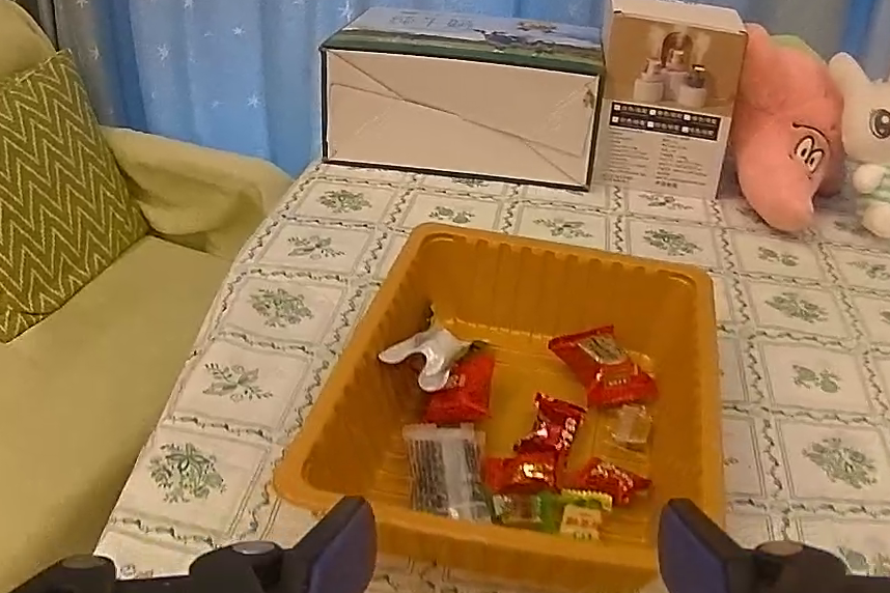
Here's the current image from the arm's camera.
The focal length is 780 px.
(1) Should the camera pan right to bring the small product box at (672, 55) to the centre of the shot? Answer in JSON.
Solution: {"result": "yes"}
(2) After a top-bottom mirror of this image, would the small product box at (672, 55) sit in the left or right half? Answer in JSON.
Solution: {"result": "right"}
